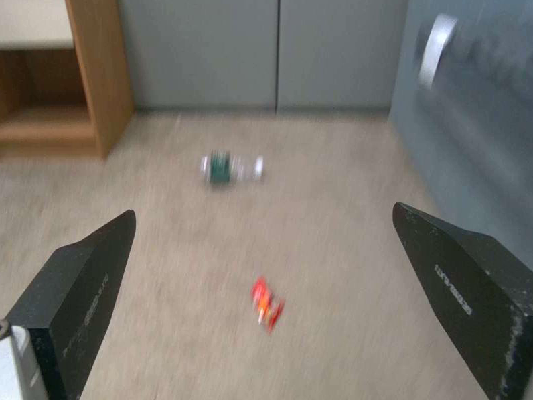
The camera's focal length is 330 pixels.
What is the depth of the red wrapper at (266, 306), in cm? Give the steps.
Actual size ≈ 6.6 cm
Endpoints: (251, 290), (278, 318)
Size in pixels = √((278 - 251)² + (318 - 290)²) = 39 px
Distance = focal length · actual size / size in pixels = 330 · 6.6 / 39 = 55.8 cm
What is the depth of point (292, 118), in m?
1.087
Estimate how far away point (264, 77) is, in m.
1.073
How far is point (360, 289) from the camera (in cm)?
60.5
